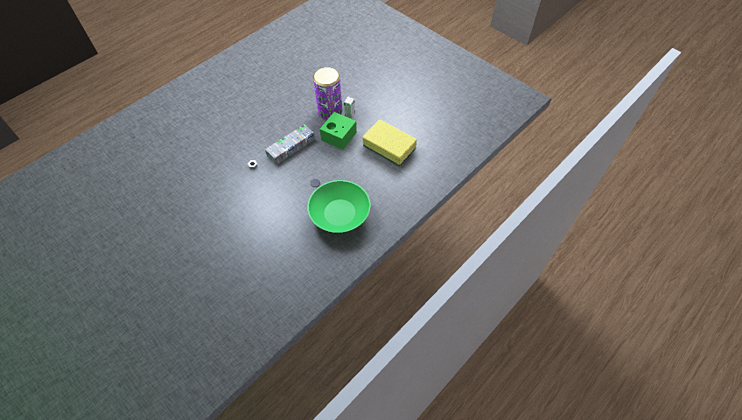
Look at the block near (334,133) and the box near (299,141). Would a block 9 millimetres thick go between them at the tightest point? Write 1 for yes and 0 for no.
1

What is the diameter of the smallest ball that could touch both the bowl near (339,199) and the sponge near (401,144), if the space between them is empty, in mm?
123 millimetres.

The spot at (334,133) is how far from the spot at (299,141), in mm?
89 millimetres.

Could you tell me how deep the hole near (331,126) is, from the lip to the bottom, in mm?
14 millimetres.

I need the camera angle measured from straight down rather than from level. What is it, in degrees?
33 degrees.

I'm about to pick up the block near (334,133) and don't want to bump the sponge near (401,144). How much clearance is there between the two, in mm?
36 millimetres.

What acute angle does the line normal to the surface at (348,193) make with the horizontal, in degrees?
53 degrees.

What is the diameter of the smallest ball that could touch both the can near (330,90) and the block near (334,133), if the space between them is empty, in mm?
11 millimetres.

